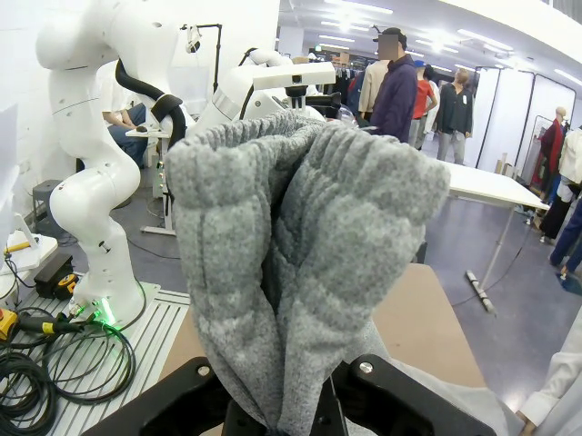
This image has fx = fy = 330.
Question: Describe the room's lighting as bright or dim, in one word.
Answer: Bright

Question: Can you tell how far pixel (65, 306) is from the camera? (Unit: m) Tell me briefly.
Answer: Somewhere near 0.732m.

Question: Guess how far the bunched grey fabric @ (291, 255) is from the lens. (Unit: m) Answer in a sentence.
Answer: I'd estimate 0.089m.

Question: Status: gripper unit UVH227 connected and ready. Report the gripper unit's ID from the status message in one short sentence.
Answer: The gripper unit's ID is UVH227.

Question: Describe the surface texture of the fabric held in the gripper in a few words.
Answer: Soft, speckled and gathered

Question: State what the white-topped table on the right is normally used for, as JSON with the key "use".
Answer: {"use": "holding items or providing a surface to work on"}

